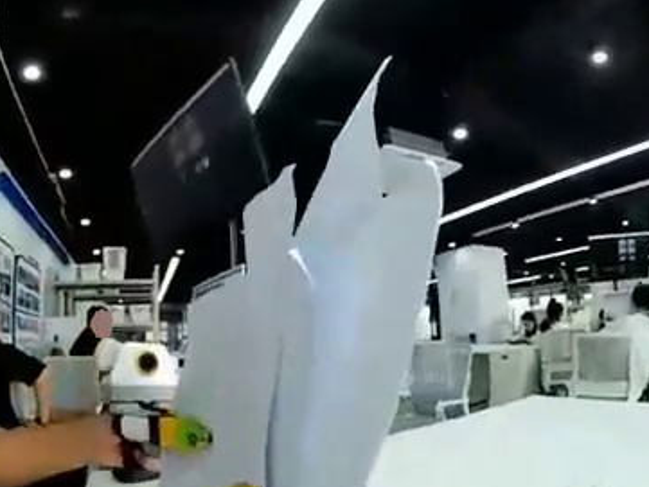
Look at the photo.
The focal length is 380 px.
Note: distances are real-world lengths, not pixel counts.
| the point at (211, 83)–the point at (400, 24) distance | 2.02 metres |
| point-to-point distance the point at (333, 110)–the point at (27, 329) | 3.71 metres |
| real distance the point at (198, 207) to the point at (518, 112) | 3.34 metres |
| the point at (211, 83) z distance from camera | 0.83 metres |
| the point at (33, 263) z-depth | 3.32 metres |
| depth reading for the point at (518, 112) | 3.14 metres |
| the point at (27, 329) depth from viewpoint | 2.94 metres |
